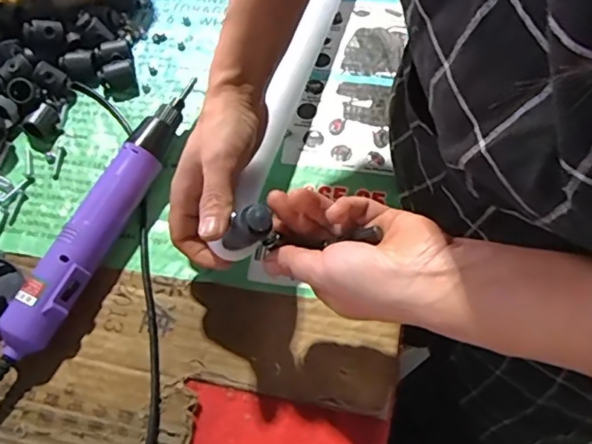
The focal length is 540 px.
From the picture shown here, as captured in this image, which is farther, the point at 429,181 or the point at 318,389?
the point at 318,389

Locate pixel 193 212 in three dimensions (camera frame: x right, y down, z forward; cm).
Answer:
(-7.2, -0.6, 37.6)

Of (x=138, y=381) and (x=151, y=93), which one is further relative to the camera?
(x=151, y=93)

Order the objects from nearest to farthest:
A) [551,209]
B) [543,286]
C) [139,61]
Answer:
1. [551,209]
2. [543,286]
3. [139,61]

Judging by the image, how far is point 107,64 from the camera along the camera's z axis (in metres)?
0.516

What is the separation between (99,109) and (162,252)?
0.168 metres

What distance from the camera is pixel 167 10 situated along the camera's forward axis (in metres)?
0.578

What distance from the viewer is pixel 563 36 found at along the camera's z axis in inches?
5.30

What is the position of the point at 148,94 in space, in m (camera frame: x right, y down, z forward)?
(-0.144, -0.124, 0.522)

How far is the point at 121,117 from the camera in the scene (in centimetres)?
51.4

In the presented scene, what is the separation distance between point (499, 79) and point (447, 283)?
0.376ft

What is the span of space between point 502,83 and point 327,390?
27.8 cm

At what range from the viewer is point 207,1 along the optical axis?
0.578m

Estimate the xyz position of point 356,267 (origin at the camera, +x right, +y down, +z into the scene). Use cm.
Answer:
(3.3, 2.5, 29.3)

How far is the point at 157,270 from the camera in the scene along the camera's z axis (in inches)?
17.54

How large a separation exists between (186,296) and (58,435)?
137 millimetres

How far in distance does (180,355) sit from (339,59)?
32.2cm

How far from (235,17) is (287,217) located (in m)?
0.136

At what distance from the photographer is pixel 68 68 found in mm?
528

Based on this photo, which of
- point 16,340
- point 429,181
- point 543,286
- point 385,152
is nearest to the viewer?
point 543,286

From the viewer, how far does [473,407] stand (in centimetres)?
52.4

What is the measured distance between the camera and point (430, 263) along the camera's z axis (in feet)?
0.925

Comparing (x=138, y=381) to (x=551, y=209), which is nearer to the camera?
(x=551, y=209)
